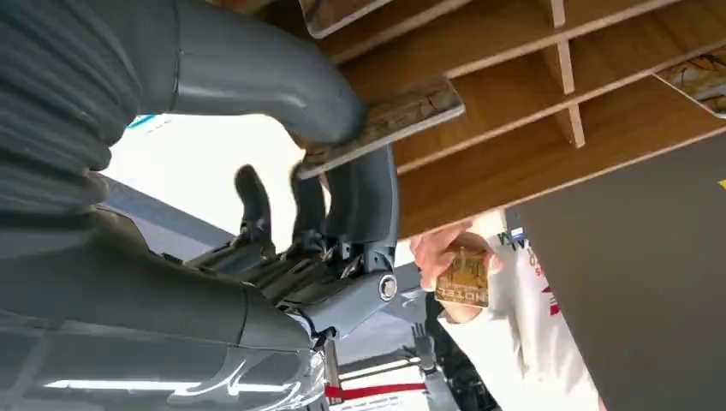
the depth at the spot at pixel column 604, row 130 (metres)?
0.159 metres
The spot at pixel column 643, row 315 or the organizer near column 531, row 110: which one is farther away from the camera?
The spot at pixel column 643, row 315
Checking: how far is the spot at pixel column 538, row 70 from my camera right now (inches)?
6.0 inches
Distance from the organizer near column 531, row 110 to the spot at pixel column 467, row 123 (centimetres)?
2.5 centimetres
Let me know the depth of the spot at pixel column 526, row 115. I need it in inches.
5.8 inches
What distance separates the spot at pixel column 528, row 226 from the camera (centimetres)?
33.6 centimetres
